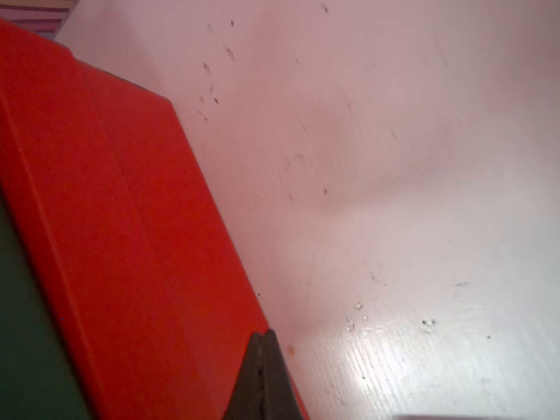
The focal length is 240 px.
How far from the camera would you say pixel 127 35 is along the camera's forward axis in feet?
0.73

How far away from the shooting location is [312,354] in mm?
175

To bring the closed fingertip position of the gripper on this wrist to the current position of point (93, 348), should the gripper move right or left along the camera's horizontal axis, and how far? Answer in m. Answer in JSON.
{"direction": "left", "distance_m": 0.070}

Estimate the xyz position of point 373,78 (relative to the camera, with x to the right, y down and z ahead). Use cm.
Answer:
(5.7, -7.6, 14.9)

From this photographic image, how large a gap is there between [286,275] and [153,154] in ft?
0.42

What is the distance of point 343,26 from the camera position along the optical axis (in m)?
0.15

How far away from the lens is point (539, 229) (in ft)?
0.42

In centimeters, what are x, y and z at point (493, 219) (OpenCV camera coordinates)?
(11.4, 0.5, 13.3)

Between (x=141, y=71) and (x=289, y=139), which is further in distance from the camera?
(x=141, y=71)

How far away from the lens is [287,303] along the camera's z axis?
0.18 m

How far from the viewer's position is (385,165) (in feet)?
0.49

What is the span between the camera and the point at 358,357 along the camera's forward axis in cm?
16.3

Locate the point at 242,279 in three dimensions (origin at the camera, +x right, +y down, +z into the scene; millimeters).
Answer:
(-30, 51, 185)

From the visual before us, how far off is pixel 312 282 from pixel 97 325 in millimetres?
126

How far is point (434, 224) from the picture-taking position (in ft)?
0.47

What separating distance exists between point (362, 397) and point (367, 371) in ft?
0.06

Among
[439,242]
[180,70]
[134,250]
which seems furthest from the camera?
[180,70]

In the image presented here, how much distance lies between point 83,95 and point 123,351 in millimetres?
131

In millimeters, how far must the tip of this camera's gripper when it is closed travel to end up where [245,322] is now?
79

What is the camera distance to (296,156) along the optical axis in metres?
0.17

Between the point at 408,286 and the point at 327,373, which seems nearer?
the point at 408,286

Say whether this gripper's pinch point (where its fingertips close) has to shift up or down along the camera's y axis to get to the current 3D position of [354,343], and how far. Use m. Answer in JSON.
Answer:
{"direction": "down", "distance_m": 0.034}

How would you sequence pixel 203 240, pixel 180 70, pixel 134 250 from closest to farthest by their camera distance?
pixel 134 250 < pixel 203 240 < pixel 180 70

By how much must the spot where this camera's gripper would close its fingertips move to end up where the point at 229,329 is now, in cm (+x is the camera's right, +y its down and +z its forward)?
(-2.9, 2.3, 5.8)

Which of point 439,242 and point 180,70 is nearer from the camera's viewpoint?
point 439,242

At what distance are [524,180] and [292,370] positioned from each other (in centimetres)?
18.1

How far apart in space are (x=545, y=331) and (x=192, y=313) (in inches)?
7.39
